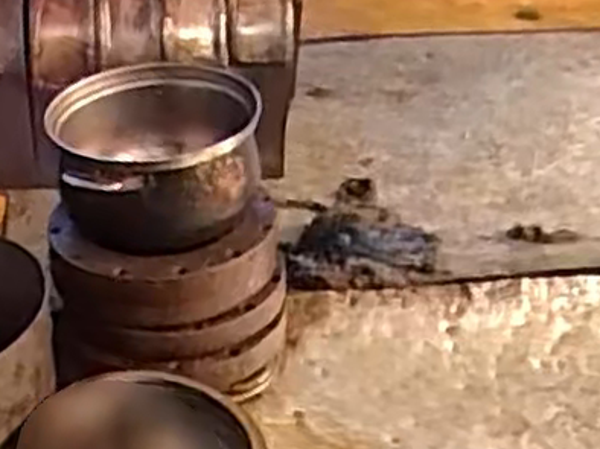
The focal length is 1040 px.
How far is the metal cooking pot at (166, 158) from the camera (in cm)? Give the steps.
Edge pixels: (43, 128), (258, 128)
Real span: about 21.7 cm
Span in the image = 258 - 43 = 215 px
Distance = focal length * real span / span in the image = 1040 * 21.7 / 215 = 105.0 cm
